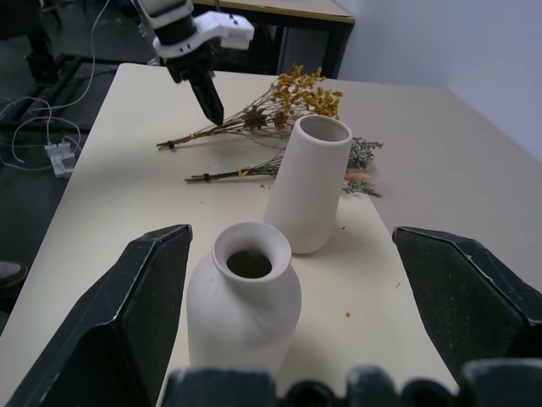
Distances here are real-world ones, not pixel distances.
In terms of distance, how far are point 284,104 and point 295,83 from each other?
0.150 feet

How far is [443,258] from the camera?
0.256ft

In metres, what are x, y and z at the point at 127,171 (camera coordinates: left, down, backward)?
(0.176, -0.040, -0.423)

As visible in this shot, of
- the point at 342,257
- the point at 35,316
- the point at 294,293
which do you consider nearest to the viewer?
the point at 294,293

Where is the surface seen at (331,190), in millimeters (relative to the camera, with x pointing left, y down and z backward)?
(-62, -12, -318)

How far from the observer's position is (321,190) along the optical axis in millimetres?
314

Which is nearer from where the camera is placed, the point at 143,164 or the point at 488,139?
the point at 143,164

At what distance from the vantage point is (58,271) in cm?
30.4

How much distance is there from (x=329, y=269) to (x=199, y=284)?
19.3 cm

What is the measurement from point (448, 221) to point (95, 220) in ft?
1.44

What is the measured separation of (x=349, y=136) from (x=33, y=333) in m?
0.31

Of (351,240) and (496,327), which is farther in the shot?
(351,240)

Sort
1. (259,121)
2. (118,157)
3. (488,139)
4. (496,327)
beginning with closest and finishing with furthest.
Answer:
(496,327), (118,157), (259,121), (488,139)

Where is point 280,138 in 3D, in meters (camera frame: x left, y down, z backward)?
(-0.023, -0.103, -0.534)

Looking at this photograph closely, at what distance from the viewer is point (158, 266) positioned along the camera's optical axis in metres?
0.07

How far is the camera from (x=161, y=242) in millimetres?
78

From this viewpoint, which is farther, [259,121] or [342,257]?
[259,121]

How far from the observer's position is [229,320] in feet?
0.60

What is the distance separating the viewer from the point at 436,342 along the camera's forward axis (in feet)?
0.27

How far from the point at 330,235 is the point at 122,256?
0.34 metres

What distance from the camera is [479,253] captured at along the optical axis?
7.1 cm

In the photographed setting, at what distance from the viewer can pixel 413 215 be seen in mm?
446

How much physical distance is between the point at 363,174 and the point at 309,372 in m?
0.30
